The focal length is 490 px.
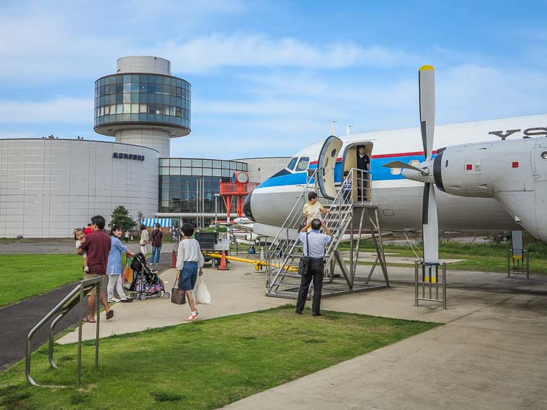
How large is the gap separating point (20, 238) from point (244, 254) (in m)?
45.0

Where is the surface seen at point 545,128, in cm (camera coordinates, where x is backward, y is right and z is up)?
(-1283, 711, 199)

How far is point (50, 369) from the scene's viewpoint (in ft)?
20.5

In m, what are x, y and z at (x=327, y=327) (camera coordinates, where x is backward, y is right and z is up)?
(-9.13, 0.99, -2.27)

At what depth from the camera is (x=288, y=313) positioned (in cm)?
1067

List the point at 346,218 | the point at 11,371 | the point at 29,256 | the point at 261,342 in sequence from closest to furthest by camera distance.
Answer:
1. the point at 11,371
2. the point at 261,342
3. the point at 346,218
4. the point at 29,256

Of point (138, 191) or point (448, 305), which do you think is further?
point (138, 191)

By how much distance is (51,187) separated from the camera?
67805 mm

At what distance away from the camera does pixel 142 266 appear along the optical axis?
13.1 m

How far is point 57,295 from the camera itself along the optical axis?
13.5 m

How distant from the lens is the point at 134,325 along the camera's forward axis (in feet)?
31.1

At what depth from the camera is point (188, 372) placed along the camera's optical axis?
6164 millimetres

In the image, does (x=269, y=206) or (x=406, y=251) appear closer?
(x=269, y=206)

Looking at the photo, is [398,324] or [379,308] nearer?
[398,324]

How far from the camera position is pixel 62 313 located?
5928 mm

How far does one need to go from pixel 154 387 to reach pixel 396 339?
4.28 metres

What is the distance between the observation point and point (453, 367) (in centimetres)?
644

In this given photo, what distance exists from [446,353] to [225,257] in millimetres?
15810

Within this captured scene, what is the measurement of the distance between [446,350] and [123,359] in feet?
15.3

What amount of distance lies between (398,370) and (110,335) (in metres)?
4.90

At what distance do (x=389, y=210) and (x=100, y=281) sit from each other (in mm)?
10793

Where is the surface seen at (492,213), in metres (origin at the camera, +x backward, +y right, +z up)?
(-13.81, 6.15, -0.23)

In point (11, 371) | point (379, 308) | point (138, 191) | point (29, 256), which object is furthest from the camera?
point (138, 191)
